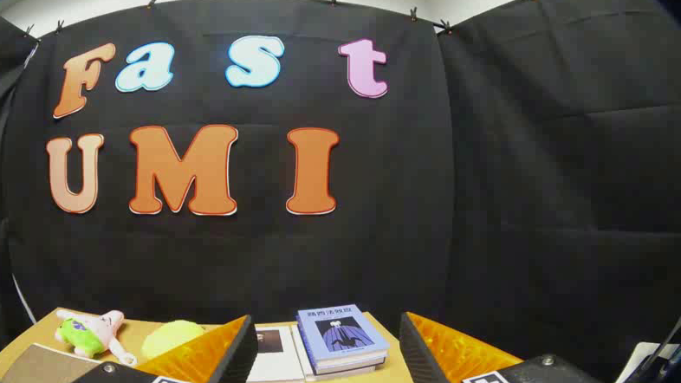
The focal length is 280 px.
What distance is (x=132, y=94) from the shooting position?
738 mm

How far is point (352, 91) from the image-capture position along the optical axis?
955 mm

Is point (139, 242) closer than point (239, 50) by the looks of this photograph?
Yes

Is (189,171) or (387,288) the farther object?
(387,288)

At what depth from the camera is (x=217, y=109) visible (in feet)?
2.697

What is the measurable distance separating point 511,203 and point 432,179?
31.6cm

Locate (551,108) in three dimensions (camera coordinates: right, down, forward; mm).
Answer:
(672, -307, 682)

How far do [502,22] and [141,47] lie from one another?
1401 mm

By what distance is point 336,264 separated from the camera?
923 millimetres

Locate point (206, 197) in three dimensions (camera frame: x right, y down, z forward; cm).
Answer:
(-41.1, 2.0, 80.7)

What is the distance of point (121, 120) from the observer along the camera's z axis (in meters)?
0.725

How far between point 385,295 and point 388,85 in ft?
2.927

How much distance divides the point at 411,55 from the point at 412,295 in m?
1.099

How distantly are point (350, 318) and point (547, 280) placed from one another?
0.605m

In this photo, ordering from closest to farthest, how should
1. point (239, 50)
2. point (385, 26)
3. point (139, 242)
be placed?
1. point (139, 242)
2. point (239, 50)
3. point (385, 26)

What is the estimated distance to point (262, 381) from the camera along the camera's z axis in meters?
0.420

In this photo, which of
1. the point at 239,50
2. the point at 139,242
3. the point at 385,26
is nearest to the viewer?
the point at 139,242

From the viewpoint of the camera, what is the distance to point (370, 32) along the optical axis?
99.2 cm

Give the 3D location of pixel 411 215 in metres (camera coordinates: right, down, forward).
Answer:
(0.251, 0.095, 0.984)

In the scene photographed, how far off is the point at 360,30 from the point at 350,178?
70.0 cm

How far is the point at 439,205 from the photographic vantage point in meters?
1.022

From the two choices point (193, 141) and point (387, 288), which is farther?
point (387, 288)

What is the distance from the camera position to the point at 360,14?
986mm
